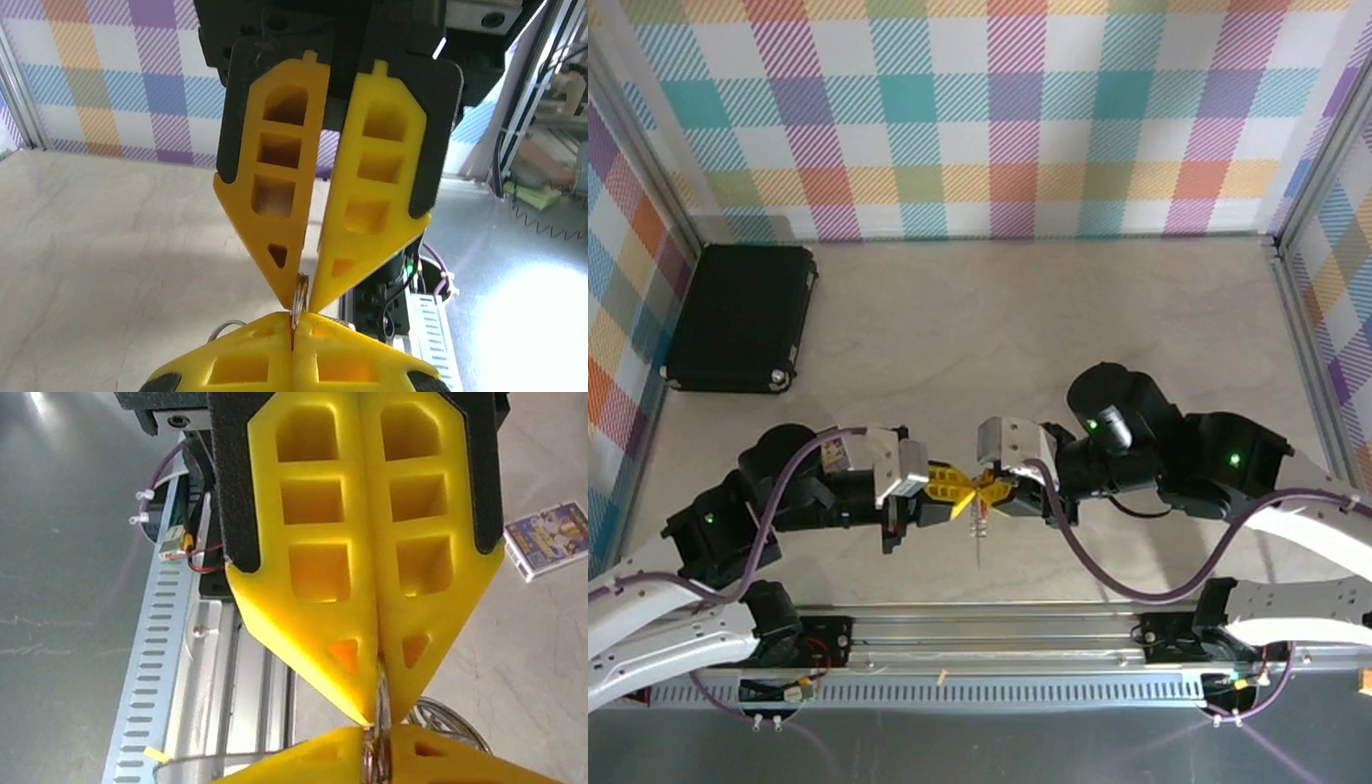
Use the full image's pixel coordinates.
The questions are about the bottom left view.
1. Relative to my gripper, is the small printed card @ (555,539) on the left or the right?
right
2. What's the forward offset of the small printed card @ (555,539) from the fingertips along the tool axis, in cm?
37.7
